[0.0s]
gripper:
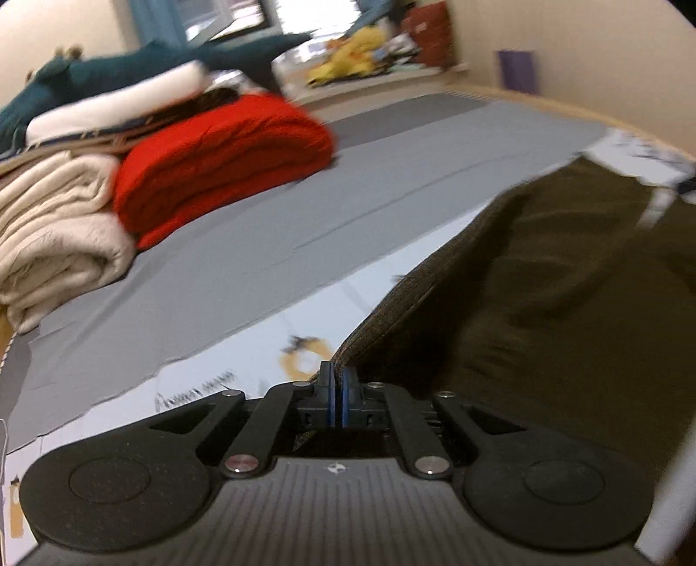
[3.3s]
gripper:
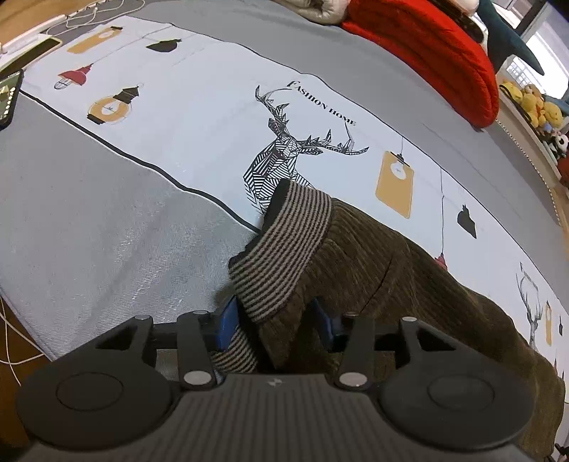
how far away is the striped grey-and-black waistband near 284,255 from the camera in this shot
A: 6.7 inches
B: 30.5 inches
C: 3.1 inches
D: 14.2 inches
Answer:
A
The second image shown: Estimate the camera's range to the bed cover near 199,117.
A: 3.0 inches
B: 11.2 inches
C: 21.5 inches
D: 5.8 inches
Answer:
B
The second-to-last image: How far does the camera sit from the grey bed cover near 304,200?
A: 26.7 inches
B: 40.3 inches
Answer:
A
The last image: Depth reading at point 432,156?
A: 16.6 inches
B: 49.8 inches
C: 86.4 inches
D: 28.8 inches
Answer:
A
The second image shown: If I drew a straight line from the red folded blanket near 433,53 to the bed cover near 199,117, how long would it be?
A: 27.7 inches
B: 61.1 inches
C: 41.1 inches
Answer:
A
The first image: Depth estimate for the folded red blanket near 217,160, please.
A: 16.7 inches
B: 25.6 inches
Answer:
B
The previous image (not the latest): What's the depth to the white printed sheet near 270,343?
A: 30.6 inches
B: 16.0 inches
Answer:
B
